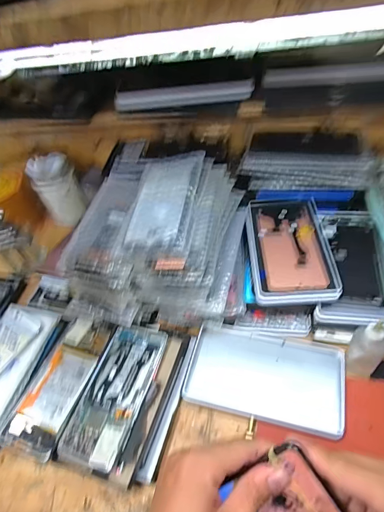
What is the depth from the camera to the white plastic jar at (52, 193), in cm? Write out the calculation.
Edge pixels: (40, 155), (74, 227)
Real size across the view ~ 15.0 cm
Size in the image = sqrt((74 - 40)**2 + (227 - 155)**2) = 80 px
Focal length ~ 340 px
Distance = focal length * real size / size in the image = 340 * 15.0 / 80 = 63.8 cm
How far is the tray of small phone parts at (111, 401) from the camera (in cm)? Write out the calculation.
Edge pixels: (143, 327), (82, 467)
Real size across the view ~ 18.8 cm
Size in the image = sqrt((143 - 82)**2 + (467 - 327)**2) = 153 px
Distance = focal length * real size / size in the image = 340 * 18.8 / 153 = 41.8 cm
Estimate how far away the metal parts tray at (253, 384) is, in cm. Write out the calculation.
Edge pixels: (192, 356), (345, 396)
Real size across the view ~ 20.1 cm
Size in the image = sqrt((345 - 192)**2 + (396 - 356)**2) = 158 px
Distance = focal length * real size / size in the image = 340 * 20.1 / 158 = 43.3 cm
